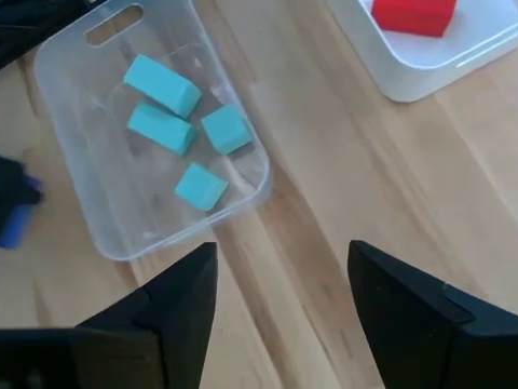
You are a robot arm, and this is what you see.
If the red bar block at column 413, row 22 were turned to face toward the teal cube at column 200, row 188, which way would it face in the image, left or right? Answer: left
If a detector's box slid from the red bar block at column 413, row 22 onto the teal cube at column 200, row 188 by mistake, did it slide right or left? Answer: left
